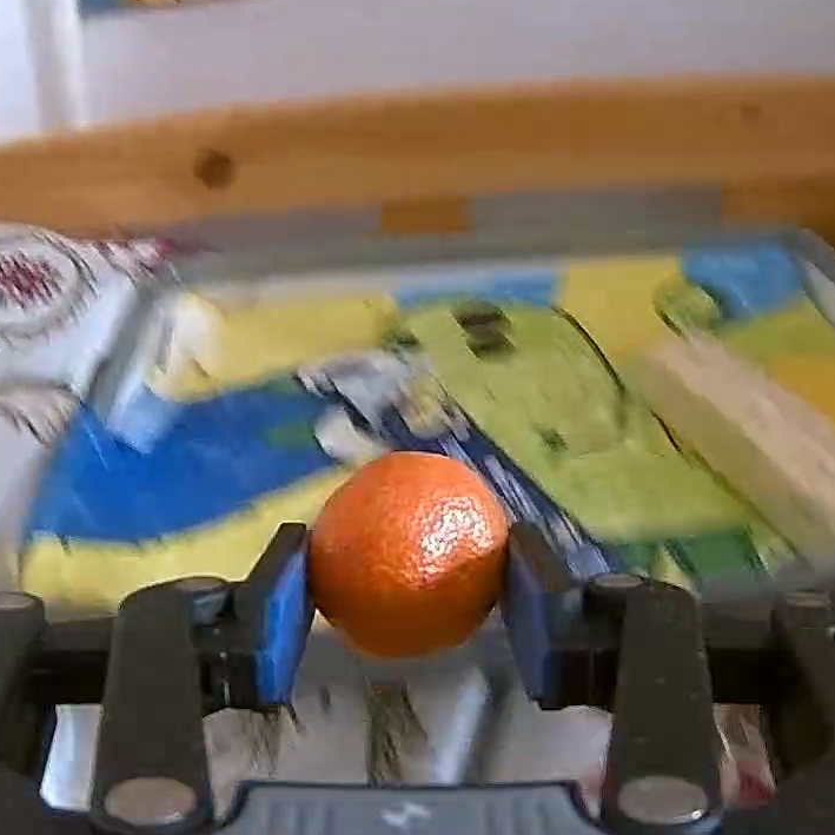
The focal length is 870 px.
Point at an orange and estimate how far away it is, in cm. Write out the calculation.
Position in the image: (410, 539)
Edge pixels: (398, 657), (416, 453)
Apparent size = sqrt((416 - 398)**2 + (657 - 453)**2) = 205 px
Actual size ~ 3.1 cm
Depth = focal length * actual size / apparent size = 870 * 3.1 / 205 = 13.2 cm
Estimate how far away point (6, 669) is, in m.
0.077
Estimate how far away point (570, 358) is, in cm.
40.3
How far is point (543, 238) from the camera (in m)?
0.455
